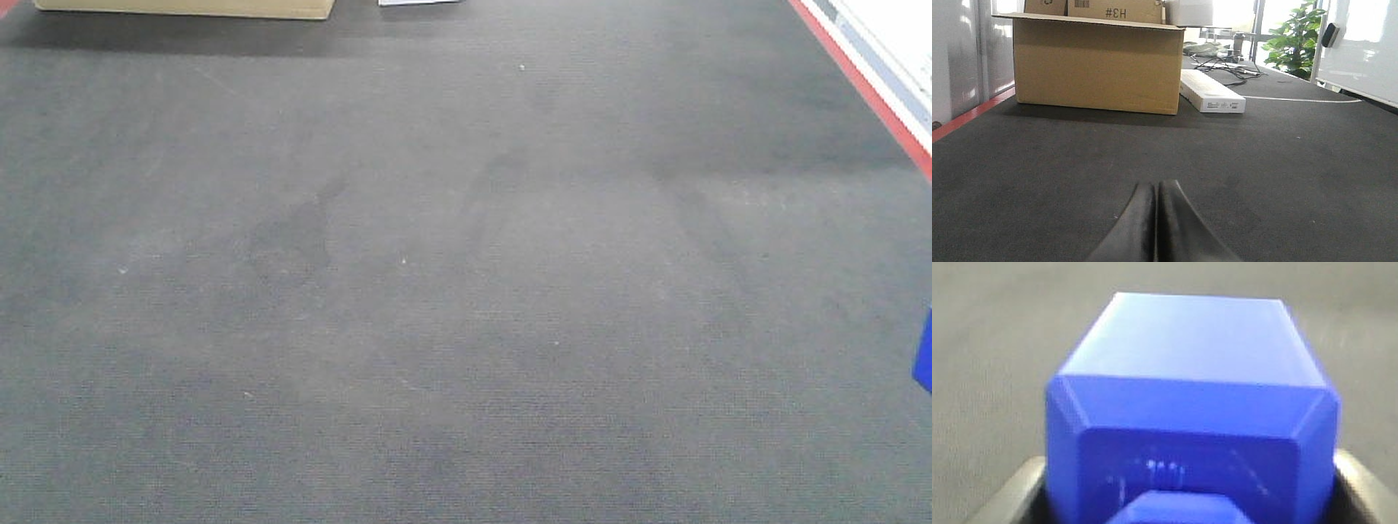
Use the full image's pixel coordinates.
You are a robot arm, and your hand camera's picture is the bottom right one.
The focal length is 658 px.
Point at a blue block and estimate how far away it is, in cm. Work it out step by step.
Position in the image: (1189, 393)
Endpoints: (1046, 466), (1334, 483)
Size in pixels = √((1334 − 1046)² + (483 − 466)²) = 289 px
Real size ≈ 4.8 cm
Depth = focal length × real size ÷ size in pixels = 658 × 4.8 ÷ 289 = 10.9 cm
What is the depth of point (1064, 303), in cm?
64.6
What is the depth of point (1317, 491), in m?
0.11
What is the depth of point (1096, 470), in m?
0.10
